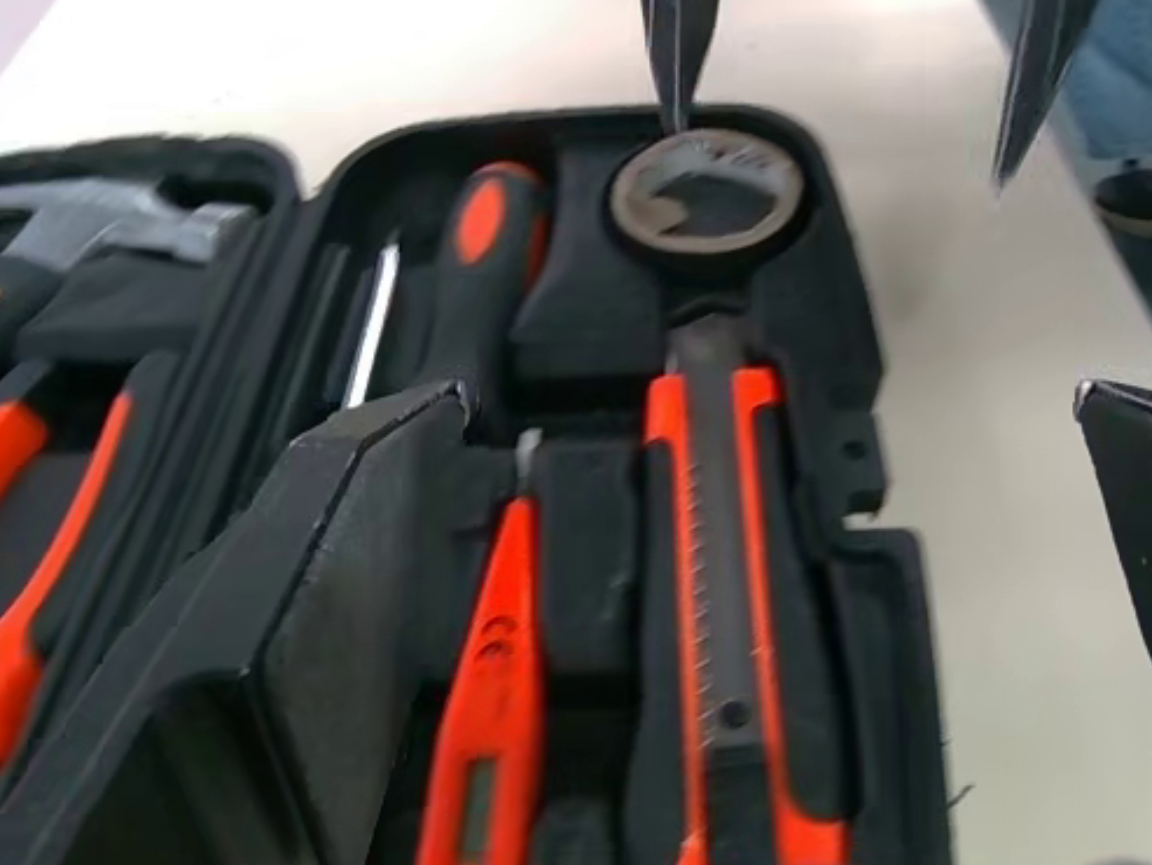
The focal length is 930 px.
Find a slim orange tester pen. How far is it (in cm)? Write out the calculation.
Pixel: (487, 716)
Edge pixels: (445, 706), (546, 723)
Apparent size = √((546 - 445)² + (723 - 706)²) = 102 px
Physical size ≈ 1.8 cm
Depth = focal length · physical size / apparent size = 930 · 1.8 / 102 = 16.4 cm
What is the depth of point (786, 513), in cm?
19.0
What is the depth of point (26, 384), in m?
0.22
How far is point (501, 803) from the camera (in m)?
0.16
